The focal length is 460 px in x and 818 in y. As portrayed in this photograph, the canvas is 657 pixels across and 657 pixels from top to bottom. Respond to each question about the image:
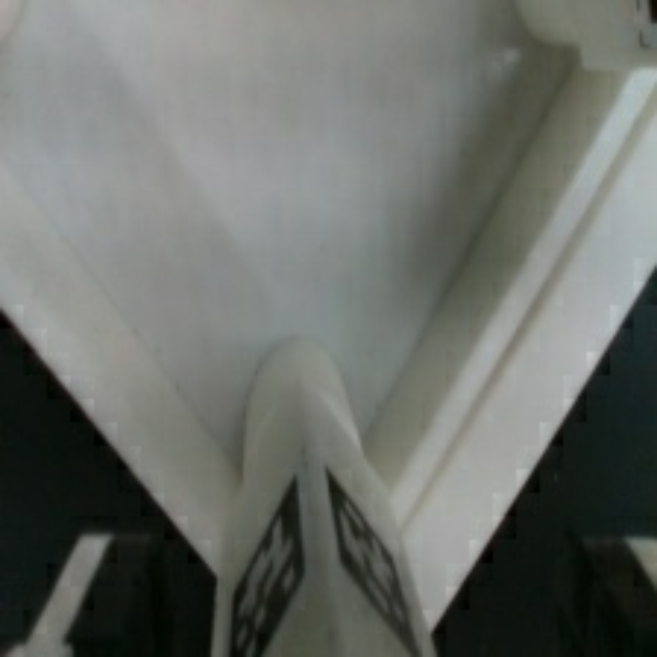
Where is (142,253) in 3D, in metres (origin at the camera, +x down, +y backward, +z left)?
(-0.011, -0.136, 0.056)

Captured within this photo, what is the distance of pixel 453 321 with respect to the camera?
0.143 metres

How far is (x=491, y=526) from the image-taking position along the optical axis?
139 mm

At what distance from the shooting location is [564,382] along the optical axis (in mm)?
136

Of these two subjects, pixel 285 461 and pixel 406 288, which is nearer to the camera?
pixel 285 461

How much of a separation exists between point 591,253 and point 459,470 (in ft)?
0.166

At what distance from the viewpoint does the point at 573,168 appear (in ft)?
0.420

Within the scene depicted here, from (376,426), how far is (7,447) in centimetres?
11.3

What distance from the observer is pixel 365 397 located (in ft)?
0.508

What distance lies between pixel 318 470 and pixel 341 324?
0.058 m

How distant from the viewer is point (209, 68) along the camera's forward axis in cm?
13.1

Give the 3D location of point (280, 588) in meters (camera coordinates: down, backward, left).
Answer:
(0.027, -0.083, 0.010)

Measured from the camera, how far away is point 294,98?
136 millimetres

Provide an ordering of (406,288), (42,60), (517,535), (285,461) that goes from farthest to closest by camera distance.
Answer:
(517,535), (406,288), (42,60), (285,461)

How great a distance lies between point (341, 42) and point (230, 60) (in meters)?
0.032

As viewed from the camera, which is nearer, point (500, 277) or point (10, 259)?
point (10, 259)

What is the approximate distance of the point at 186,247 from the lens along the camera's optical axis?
0.138m

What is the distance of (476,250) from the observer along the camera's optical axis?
0.149 m

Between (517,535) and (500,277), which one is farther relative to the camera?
(517,535)

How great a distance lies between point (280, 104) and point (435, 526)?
0.083 metres

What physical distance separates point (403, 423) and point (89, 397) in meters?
0.086

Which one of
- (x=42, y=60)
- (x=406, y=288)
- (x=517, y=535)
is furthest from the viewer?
(x=517, y=535)

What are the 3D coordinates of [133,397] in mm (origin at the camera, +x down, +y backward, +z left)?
(11, -124, 53)
